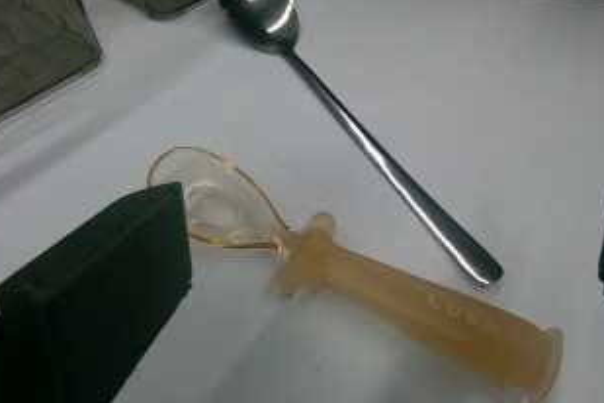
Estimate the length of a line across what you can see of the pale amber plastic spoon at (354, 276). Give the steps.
Real size ≈ 14.1 cm
Edges: (151, 172), (553, 378)
Size in pixels = sqrt((553 - 151)^2 + (378 - 172)^2) = 452 px
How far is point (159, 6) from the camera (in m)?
0.197
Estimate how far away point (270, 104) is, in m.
0.177
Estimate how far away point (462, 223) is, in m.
0.152
